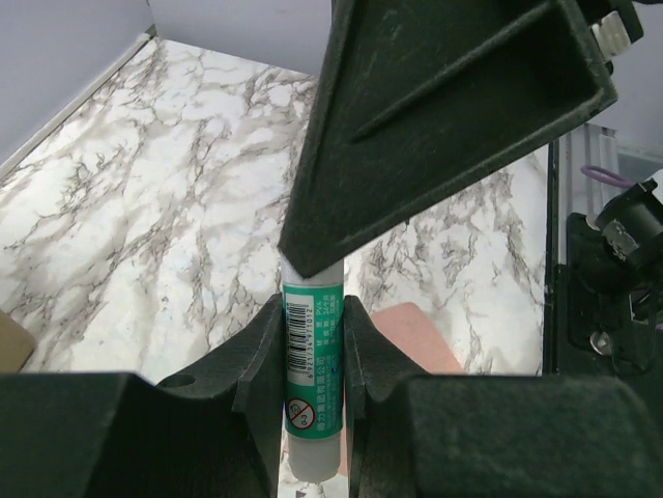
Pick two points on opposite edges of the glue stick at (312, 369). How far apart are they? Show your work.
Actual span ≈ 1.1 cm
Opposite edges: (286, 369), (341, 369)
Apparent span = 341 - 286 = 55 px
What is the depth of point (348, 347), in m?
0.098
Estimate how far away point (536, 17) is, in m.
0.085
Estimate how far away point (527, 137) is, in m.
0.094
